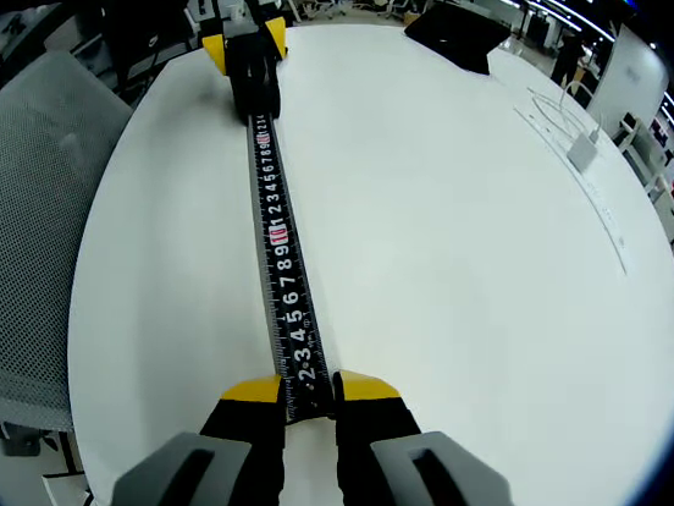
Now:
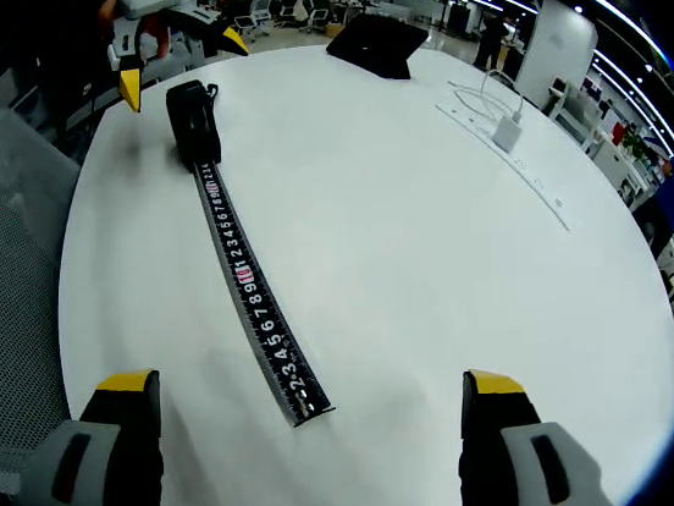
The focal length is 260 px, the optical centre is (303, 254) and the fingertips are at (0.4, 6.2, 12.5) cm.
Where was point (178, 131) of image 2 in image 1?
[235, 80]
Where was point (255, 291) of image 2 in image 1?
[286, 255]
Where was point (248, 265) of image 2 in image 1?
[285, 224]
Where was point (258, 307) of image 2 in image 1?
[285, 274]
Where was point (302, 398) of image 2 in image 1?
[307, 392]
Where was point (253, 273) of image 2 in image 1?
[288, 233]
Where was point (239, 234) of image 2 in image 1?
[282, 188]
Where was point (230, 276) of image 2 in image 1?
[260, 235]
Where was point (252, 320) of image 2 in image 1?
[274, 290]
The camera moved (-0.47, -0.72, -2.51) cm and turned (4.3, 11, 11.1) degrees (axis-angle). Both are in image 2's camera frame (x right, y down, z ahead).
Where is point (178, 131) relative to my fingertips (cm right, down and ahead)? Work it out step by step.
In image 1: (235, 80)
Lens distortion: too large to triangulate
Depth ≈ 21.6 cm
Right of the camera ≈ -12.4 cm
Down from the camera ≈ -12.2 cm
Offset = (right, down, depth) − fingertips = (-12.4, -12.2, 21.6) − (0.4, 6.2, 12.5) = (-12.8, -18.4, 9.1) cm
Between the fingers? no
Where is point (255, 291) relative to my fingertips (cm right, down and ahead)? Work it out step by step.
In image 1: (286, 255)
Lens distortion: small
Corrected for the turn = (286, 255) rotated by (-4.3, -11, -11.1) degrees = (237, 283)
Shift in x = 237 − 255 = -18 px
Pixels from centre = 237 − 303 = -66 px
Depth = (focal length × move right − pixels from centre × move ahead) ÷ shift = (260 × (-0.47) − (-66) × (-2.51)) ÷ (-18) = (-122.2 − 165.66) ÷ (-18) = -287.86 ÷ (-18) = 16.0 cm
Right of the camera = (x − centre x) × depth ÷ focal length = (255 − 303) × 16.0 ÷ 260 = -3.0 cm
Down from the camera = (y − centre y) × depth ÷ focal length = (291 − 254) × 16.0 ÷ 260 = 2.3 cm
Offset = (right, down, depth) − fingertips = (-3.0, 2.3, 16.0) − (0.4, 6.2, 12.5) = (-3.4, -3.9, 3.5) cm
Between the fingers? no
